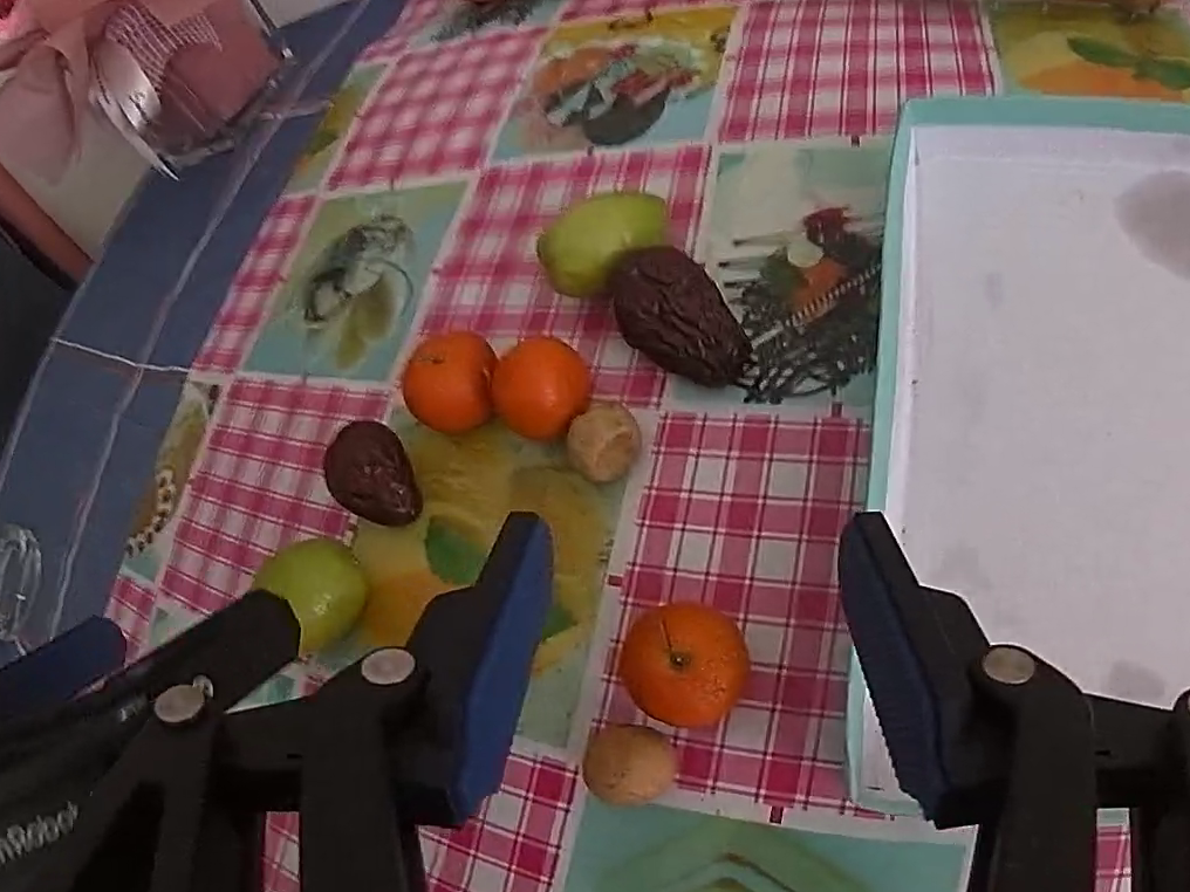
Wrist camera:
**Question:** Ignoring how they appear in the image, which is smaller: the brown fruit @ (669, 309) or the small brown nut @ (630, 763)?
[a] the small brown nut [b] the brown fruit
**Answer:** a

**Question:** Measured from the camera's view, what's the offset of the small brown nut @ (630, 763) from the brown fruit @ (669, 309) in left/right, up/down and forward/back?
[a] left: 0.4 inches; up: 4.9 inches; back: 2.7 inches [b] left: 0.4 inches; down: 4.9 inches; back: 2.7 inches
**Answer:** b

